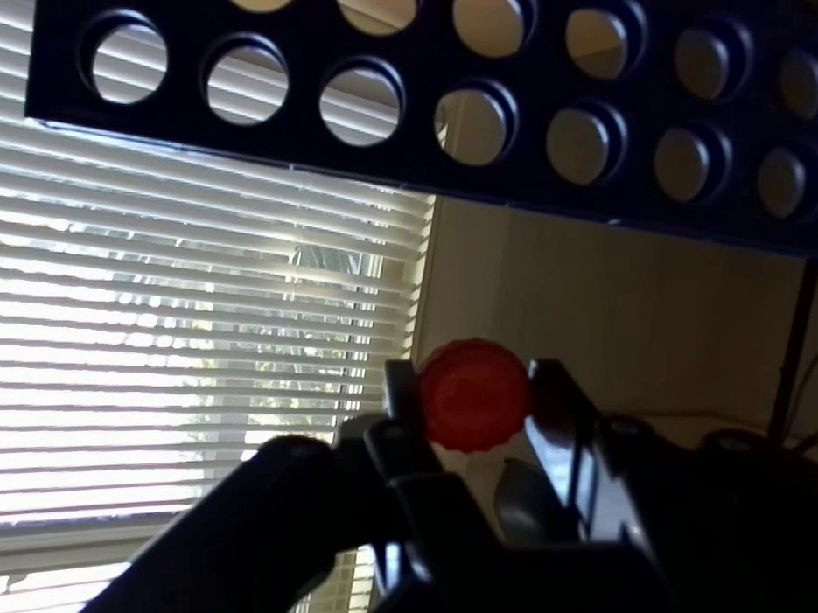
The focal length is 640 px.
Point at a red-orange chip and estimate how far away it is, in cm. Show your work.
Position in the image: (475, 390)
Opposite edges: (468, 339), (482, 450)
Apparent span = √((482 − 468)² + (450 − 339)²) = 112 px
Real span ≈ 2.7 cm
Depth = focal length × real span / apparent span = 640 × 2.7 / 112 = 15.4 cm
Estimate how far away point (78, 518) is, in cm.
68.8
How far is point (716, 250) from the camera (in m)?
1.11
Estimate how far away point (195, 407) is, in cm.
72.5
